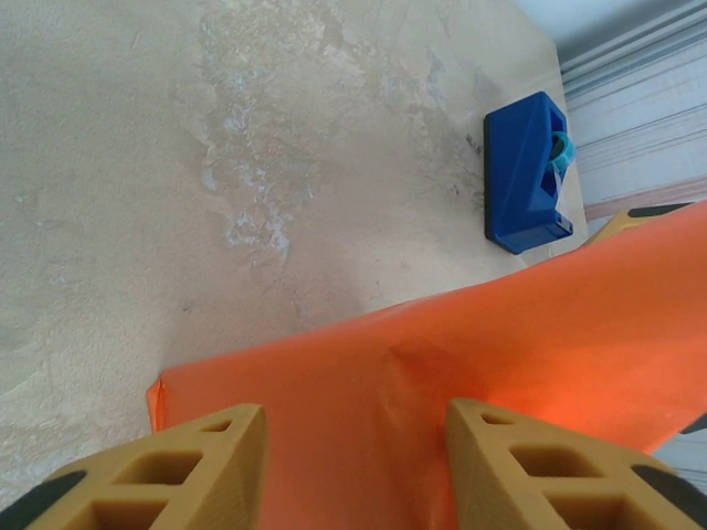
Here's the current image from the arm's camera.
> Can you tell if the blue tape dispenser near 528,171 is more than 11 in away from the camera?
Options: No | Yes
Yes
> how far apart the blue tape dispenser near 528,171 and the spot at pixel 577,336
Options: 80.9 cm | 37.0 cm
37.0 cm
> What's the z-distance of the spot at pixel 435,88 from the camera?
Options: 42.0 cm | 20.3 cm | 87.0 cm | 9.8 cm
42.0 cm
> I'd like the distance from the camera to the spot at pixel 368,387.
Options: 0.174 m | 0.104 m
0.104 m
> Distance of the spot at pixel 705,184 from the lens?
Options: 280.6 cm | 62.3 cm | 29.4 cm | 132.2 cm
62.3 cm
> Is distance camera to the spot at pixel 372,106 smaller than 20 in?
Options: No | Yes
Yes
